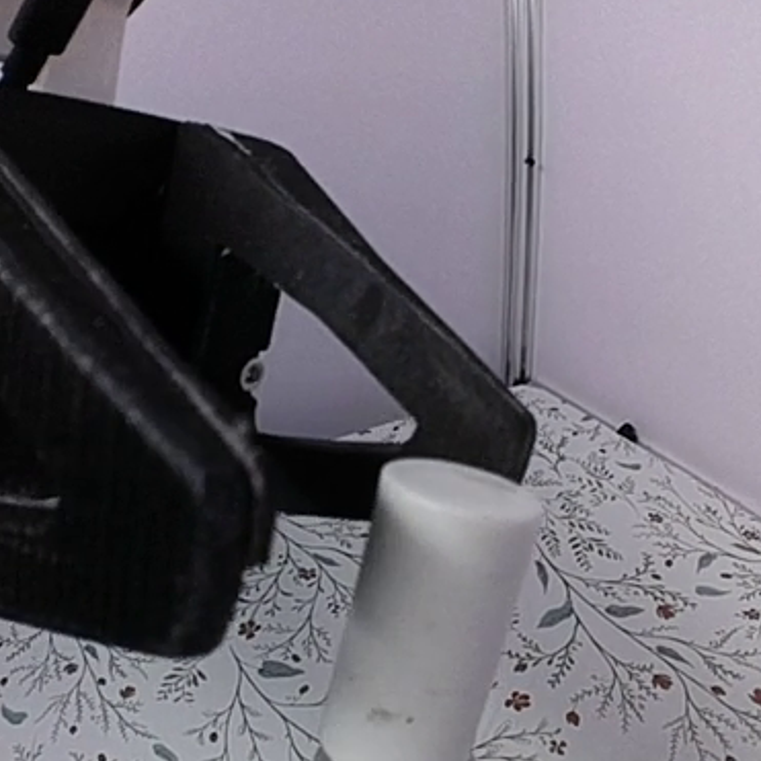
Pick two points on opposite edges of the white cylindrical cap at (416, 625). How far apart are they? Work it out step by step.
Physical size ≈ 1.4 cm
Opposite edges: (353, 610), (502, 646)
Size in pixels = √((502 - 353)² + (646 - 610)²) = 153 px
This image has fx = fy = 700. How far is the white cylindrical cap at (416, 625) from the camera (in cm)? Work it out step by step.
Depth = focal length × physical size / size in pixels = 700 × 1.4 / 153 = 6.4 cm
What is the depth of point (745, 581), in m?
0.531
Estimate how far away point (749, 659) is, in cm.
45.9
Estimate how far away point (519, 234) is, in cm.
82.4
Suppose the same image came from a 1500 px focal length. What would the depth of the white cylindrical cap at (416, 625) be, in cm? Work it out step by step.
Depth = focal length × physical size / size in pixels = 1500 × 1.4 / 153 = 13.7 cm
